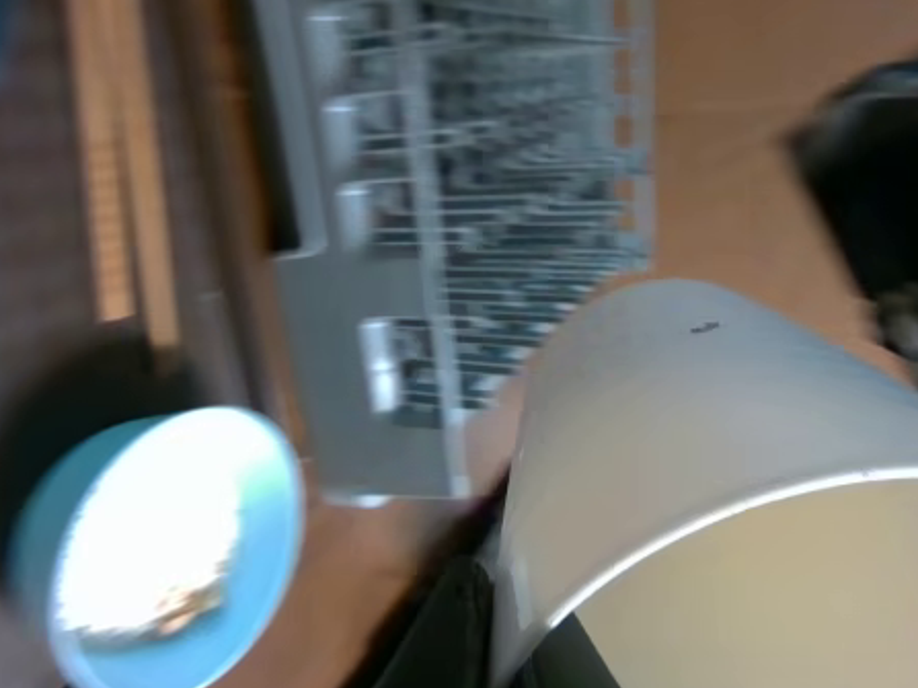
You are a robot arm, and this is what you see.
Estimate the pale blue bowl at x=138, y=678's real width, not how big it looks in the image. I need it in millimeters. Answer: About 118 millimeters, judging by the image.
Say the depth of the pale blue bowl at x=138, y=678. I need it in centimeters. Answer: The pale blue bowl at x=138, y=678 sits about 26.5 centimeters away.
